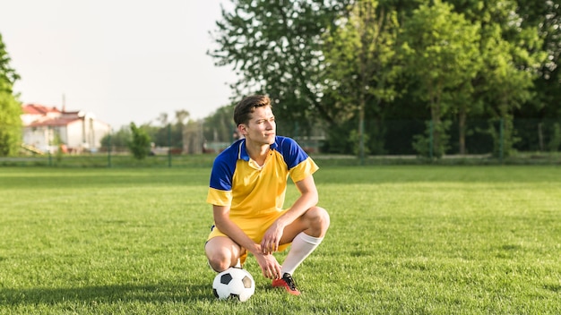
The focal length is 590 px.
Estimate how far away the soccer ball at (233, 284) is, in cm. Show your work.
Endpoints: (212, 285), (255, 285)
Physical size ~ 28.2 cm
Apparent size = 255 - 212 = 43 px
Depth = focal length * physical size / apparent size = 590 * 28.2 / 43 = 386.9 cm
